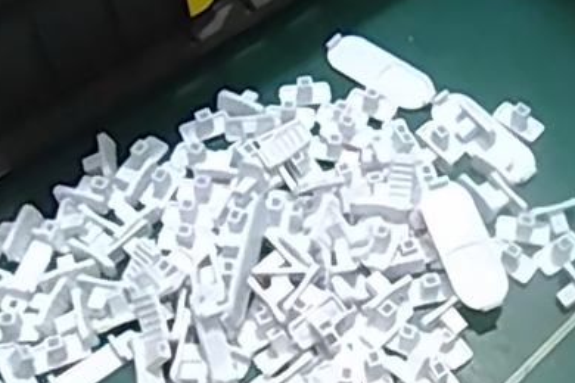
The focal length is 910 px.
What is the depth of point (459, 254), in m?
0.32
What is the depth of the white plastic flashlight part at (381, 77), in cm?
37.8
